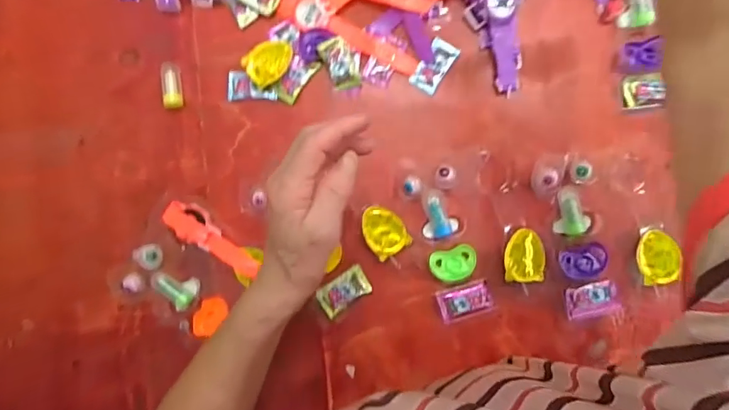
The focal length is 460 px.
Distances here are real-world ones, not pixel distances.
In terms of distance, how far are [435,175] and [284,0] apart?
249 mm

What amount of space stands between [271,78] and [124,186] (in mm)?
200

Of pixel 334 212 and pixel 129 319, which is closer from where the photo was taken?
pixel 334 212

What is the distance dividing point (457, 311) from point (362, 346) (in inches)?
4.12

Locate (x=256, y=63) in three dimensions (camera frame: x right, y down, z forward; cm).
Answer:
(-11.2, -14.7, 47.3)

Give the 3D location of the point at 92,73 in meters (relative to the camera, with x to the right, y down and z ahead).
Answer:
(-0.304, -0.146, 0.509)

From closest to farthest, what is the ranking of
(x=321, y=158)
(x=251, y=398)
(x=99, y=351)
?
(x=321, y=158) < (x=251, y=398) < (x=99, y=351)

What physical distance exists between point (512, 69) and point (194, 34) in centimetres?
34.4

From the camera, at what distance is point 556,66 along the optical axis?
0.480 meters

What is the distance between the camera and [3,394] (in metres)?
0.509

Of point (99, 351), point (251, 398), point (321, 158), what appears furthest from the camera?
point (99, 351)

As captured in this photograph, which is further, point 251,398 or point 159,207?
point 159,207

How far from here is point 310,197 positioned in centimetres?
30.2

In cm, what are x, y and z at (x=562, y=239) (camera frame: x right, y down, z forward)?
(20.1, 3.5, 46.3)

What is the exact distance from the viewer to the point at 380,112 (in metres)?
0.485

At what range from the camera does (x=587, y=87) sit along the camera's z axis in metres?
0.475

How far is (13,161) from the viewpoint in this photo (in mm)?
507

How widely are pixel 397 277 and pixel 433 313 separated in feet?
0.177

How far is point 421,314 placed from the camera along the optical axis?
47.7cm

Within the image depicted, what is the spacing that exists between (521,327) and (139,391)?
1.374ft

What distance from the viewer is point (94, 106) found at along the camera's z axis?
0.509m

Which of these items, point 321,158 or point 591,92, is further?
point 591,92

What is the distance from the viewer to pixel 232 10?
0.493 metres
